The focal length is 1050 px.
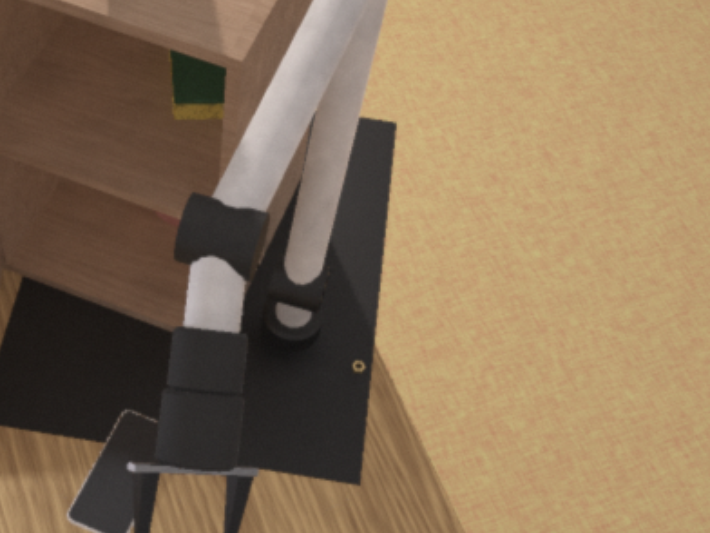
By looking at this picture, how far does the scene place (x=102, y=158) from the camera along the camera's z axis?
41.66 inches

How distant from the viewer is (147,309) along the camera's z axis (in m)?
1.228

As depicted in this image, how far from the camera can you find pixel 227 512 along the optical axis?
791mm

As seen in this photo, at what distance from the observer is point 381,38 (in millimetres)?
2576

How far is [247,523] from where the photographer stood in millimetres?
1115

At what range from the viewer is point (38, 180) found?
124.5cm

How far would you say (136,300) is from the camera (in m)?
1.233

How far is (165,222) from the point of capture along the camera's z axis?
4.274 ft

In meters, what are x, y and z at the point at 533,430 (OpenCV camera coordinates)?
(0.337, 0.313, 2.035)

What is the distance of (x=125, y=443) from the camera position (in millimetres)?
1134
